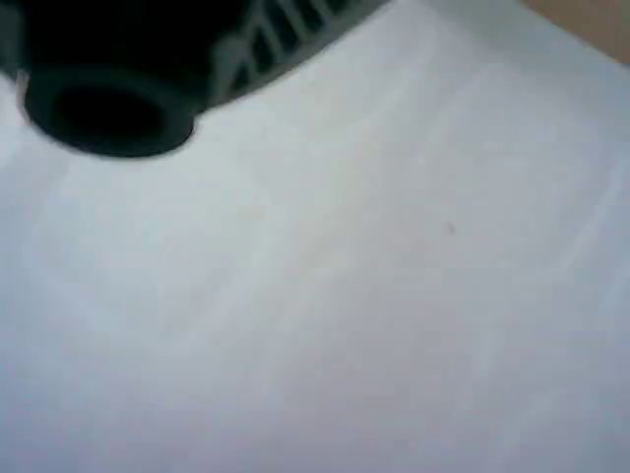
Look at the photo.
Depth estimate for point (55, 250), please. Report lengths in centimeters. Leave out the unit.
26.7
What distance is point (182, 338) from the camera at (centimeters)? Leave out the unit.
27.7
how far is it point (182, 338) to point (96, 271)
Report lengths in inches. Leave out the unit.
2.6
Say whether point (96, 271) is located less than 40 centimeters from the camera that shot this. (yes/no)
Yes
